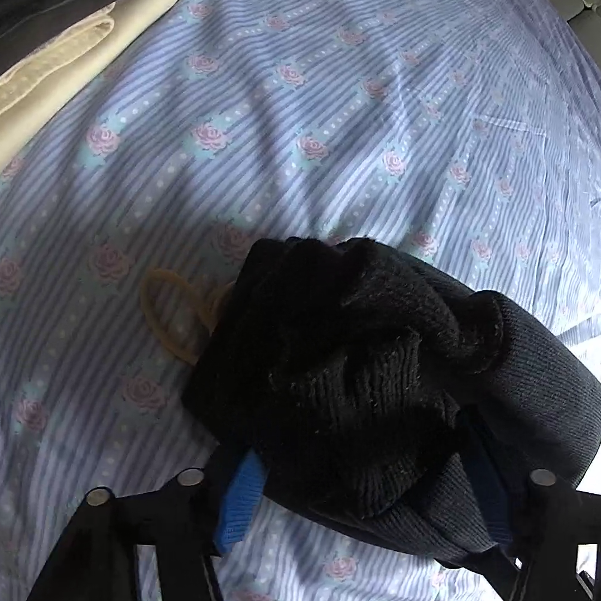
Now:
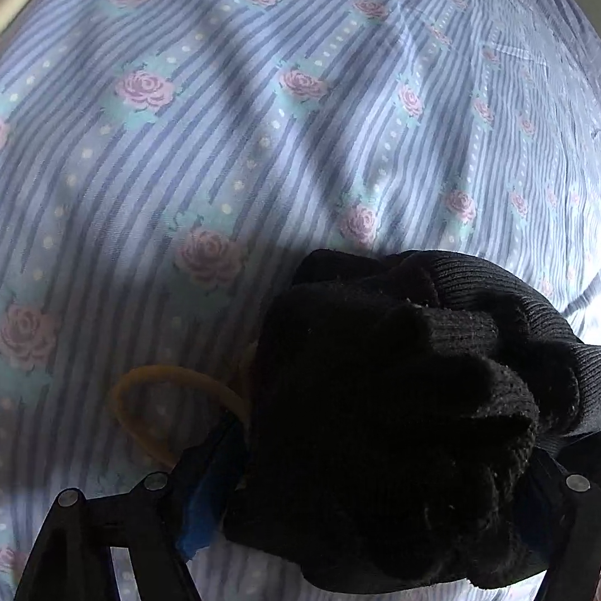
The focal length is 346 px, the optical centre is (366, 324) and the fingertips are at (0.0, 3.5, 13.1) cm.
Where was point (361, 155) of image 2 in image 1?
[342, 201]
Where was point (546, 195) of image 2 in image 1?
[516, 247]
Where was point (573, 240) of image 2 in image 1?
[544, 290]
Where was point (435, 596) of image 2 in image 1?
[365, 571]
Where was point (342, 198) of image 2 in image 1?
[323, 227]
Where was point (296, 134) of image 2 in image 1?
[300, 180]
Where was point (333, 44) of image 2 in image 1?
[340, 118]
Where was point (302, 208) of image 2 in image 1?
[295, 228]
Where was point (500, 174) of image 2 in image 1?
[466, 225]
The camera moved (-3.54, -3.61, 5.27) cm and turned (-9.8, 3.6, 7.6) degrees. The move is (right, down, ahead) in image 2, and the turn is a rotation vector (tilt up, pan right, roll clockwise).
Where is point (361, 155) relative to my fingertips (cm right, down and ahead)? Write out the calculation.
Match in image 1: (342, 201)
Lens distortion: large, but it mostly cancels out here
Corrected for the turn = (342, 201) rotated by (9.8, -3.6, -7.6) degrees = (296, 134)
Parallax in x = 296 − 361 = -65 px
Pixels from centre = 296 − 366 = -70 px
Depth = (focal length × move right − pixels from centre × move ahead) / parallax = (346 × (-3.54) − (-70) × 5.27) / (-65) = (-1224.84 − (-368.9)) / (-65) = -855.94 / (-65) = 13.2 cm
Right of the camera ≈ -0.2 cm
Down from the camera ≈ -7.1 cm
From the fingertips = (right, down, depth) − fingertips = (-0.2, -7.1, 13.2) − (0.0, 3.5, 13.1) = (-0.2, -10.6, 0.1) cm
Would the fingertips close on that exact spot? no
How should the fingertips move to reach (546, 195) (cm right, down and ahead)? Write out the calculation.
Match in image 1: (516, 247)
Lens distortion: too large to triangulate
Depth ≈ 23.6 cm
Right of the camera ≈ 14.5 cm
Down from the camera ≈ -10.4 cm
From the fingertips = (right, down, depth) − fingertips = (14.5, -10.4, 23.6) − (0.0, 3.5, 13.1) = (14.5, -13.9, 10.5) cm
Would the fingertips close on that exact spot? no
